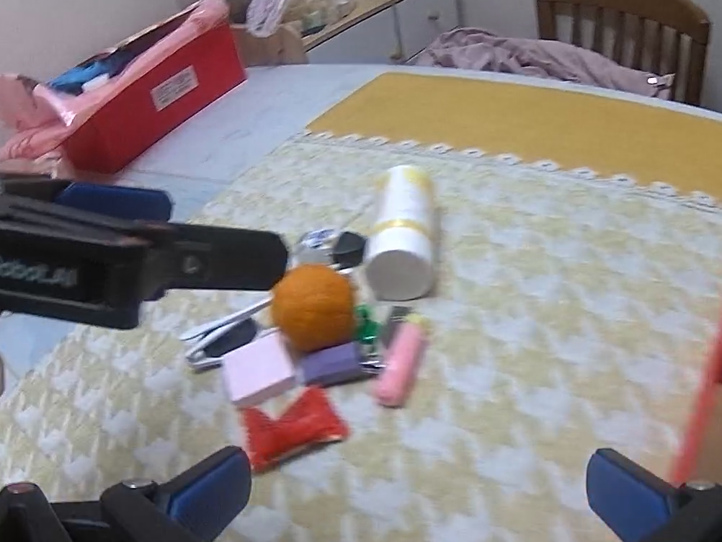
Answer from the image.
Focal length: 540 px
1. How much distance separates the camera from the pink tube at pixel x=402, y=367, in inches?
12 in
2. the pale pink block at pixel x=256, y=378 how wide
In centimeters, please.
4 cm
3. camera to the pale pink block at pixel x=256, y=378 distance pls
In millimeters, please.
310 mm
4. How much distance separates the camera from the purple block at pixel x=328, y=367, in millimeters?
305 mm
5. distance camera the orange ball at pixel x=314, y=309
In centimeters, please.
30 cm
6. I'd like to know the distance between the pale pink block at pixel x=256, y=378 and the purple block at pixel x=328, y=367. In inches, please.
2 in
